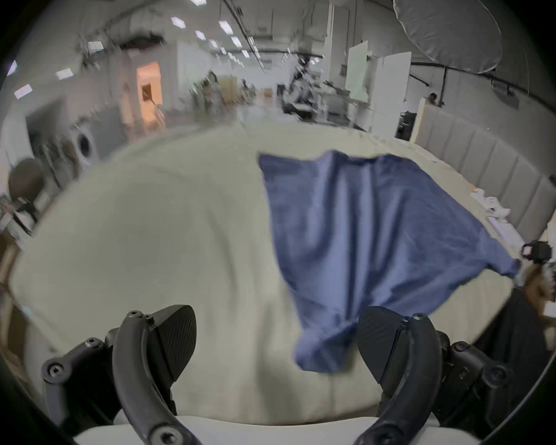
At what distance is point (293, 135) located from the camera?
68.6 cm

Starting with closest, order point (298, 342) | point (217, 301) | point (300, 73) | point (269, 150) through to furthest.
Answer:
point (298, 342) < point (217, 301) < point (269, 150) < point (300, 73)

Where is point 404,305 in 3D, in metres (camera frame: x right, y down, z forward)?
(0.158, 0.104, 0.170)

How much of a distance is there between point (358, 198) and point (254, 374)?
0.339 meters

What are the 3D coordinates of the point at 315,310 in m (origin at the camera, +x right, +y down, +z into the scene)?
(0.040, 0.095, 0.174)

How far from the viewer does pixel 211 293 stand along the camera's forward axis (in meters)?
0.185

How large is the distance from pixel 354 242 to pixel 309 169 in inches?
9.39

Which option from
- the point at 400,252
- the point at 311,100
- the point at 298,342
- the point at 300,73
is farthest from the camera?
the point at 311,100

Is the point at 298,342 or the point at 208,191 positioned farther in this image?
the point at 208,191

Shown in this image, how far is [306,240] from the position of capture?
248 millimetres

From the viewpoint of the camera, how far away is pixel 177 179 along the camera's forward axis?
37.4 cm

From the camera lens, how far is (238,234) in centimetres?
25.3

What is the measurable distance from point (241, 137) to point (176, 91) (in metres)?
6.844

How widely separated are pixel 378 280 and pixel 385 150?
2.439 ft

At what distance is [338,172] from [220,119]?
4488 millimetres

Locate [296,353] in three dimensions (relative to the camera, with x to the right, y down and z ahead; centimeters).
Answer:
(1.8, 12.7, 14.1)

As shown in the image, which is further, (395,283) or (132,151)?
(132,151)

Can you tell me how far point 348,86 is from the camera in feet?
10.479

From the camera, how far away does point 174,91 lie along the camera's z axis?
14.897 feet

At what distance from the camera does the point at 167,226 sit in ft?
0.847

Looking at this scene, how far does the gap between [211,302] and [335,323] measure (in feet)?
0.448

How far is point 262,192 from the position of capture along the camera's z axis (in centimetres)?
33.5

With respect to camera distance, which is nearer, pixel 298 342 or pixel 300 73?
pixel 298 342
